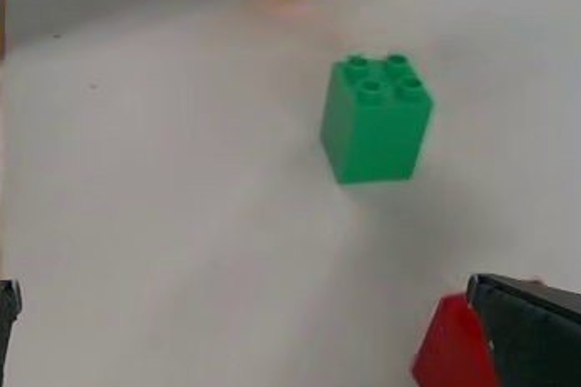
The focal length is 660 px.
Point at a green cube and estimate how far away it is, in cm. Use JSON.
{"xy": [378, 112], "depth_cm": 23.8}
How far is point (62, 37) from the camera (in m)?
0.331
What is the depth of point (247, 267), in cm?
23.1
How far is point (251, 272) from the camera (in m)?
0.230
